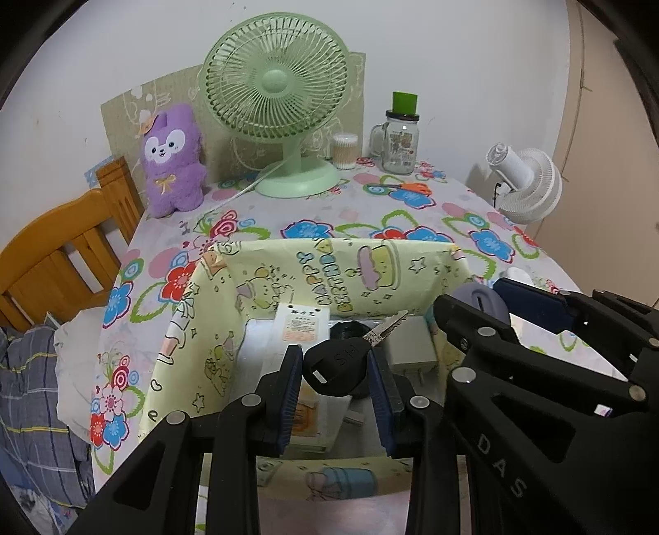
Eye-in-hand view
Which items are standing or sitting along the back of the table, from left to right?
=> purple plush, green fan, white-topped container, glass jar, white fan
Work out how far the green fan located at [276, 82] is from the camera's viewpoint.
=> Approx. 0.240 m.
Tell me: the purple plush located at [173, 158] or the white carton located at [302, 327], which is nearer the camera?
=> The white carton.
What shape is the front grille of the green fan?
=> round
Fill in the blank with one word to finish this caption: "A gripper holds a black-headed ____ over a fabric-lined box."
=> key
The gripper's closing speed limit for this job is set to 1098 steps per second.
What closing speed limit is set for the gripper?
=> The gripper's closing speed limit is 1098 steps per second.
